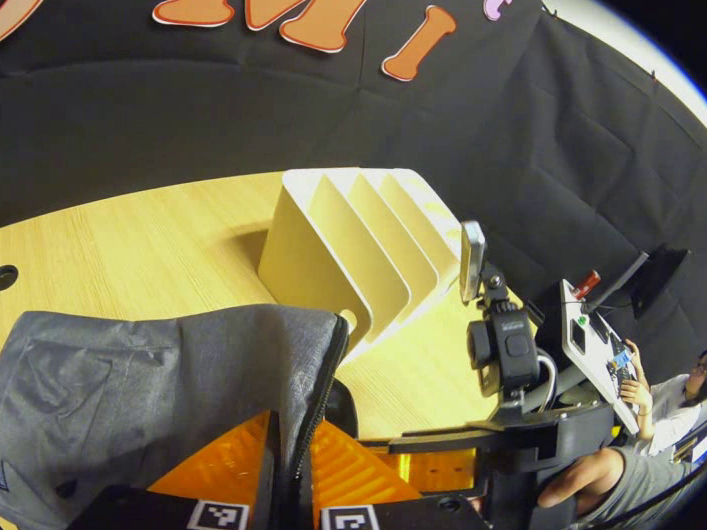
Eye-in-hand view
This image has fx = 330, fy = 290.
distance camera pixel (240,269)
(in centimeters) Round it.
Somewhere near 49 cm.

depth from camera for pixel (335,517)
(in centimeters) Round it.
The depth is 6 cm.

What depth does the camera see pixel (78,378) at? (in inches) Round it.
Roughly 9 in.

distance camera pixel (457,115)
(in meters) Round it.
I'd say 1.00 m.

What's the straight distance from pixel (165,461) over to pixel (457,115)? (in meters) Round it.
Best guess: 1.27 m.

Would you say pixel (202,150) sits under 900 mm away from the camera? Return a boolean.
True

